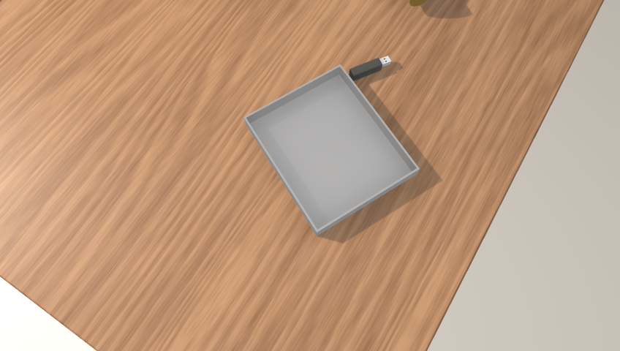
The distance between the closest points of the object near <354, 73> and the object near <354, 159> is 6 mm.
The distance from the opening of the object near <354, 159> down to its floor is 15 mm.
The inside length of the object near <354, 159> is 140 mm.
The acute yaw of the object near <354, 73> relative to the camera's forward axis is 67 degrees.
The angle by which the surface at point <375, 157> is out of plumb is 90 degrees.
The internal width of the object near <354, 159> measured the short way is 117 mm.
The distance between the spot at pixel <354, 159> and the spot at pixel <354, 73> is 97 mm.
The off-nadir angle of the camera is 20 degrees.
